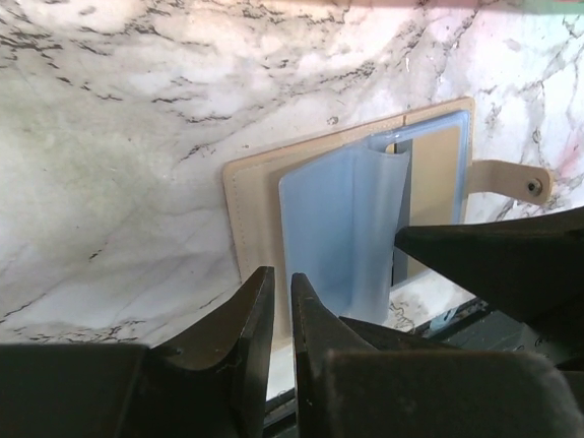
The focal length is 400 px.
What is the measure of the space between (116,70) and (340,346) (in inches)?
4.41

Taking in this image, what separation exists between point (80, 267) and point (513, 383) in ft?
0.48

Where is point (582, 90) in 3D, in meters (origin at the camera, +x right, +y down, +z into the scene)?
(0.219, -0.097, 0.298)

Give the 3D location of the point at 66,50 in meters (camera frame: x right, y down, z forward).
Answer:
(-0.068, -0.051, 0.122)

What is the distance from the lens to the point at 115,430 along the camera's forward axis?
3.3 centimetres

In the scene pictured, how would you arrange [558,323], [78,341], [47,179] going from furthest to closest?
[558,323]
[78,341]
[47,179]

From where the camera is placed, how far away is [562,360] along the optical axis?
0.15 meters

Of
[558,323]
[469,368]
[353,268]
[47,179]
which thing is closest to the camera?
[469,368]

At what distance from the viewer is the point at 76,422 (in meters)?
0.03

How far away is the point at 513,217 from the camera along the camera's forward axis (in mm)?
303

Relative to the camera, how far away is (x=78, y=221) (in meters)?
0.14

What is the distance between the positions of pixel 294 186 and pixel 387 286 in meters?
0.10

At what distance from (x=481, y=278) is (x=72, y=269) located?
18.1 cm

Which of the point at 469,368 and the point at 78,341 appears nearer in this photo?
the point at 469,368

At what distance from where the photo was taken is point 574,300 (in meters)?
0.17

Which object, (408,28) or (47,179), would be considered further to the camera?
(408,28)

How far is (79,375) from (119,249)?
0.411 ft

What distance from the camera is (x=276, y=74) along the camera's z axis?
161 millimetres

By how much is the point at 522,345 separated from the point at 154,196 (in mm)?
185

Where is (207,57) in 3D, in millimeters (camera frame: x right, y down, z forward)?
(-30, -58, 145)

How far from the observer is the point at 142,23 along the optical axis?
130 millimetres

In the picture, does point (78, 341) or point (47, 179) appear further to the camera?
point (78, 341)

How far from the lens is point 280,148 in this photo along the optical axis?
172 millimetres
